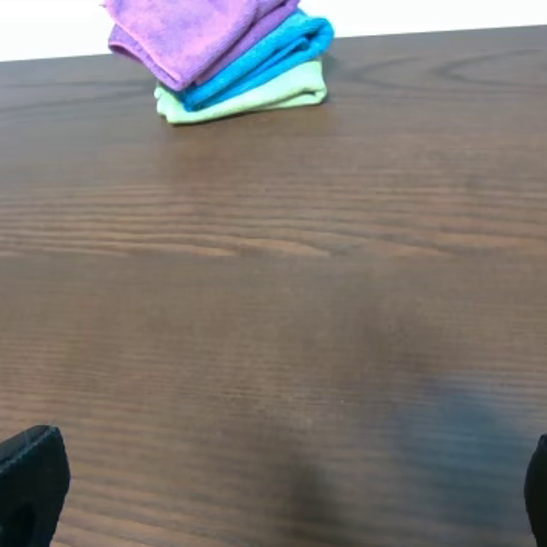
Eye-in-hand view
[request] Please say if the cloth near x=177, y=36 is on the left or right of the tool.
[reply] Left.
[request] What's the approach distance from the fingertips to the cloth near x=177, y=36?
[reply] Approx. 39 centimetres.
